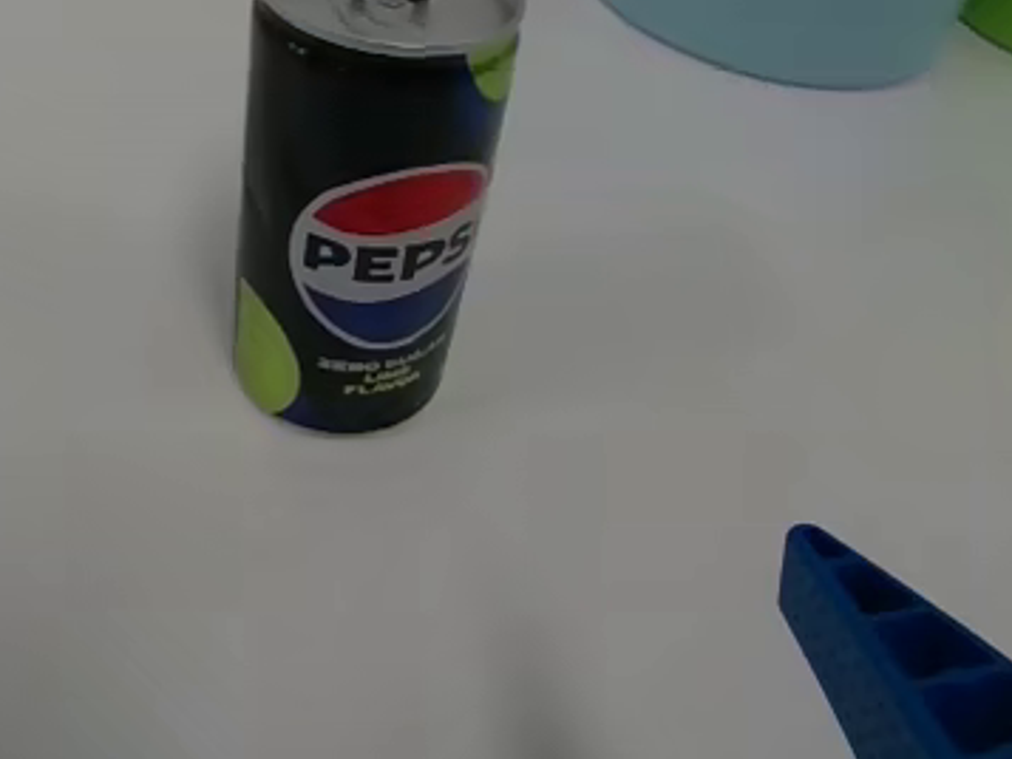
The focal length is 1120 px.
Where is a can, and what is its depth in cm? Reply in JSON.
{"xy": [378, 100], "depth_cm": 20.2}
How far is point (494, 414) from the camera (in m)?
0.265
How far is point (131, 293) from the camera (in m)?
0.288
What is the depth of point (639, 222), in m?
0.340
